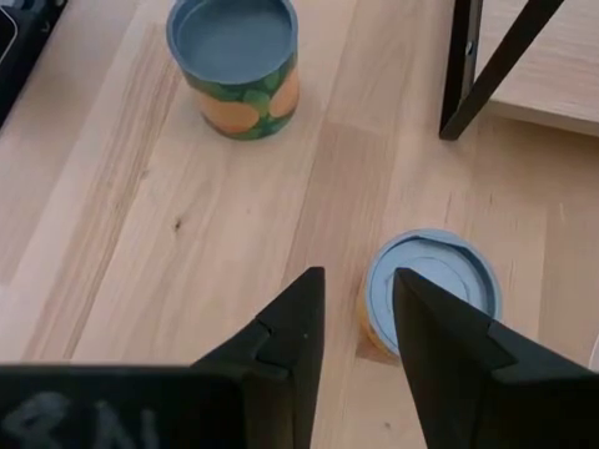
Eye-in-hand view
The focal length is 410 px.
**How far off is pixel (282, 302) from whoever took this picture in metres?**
0.086 m.

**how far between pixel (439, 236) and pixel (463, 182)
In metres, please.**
0.062 m.

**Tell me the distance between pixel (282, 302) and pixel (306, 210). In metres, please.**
0.150 m.

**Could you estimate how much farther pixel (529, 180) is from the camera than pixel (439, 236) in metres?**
0.045 m.

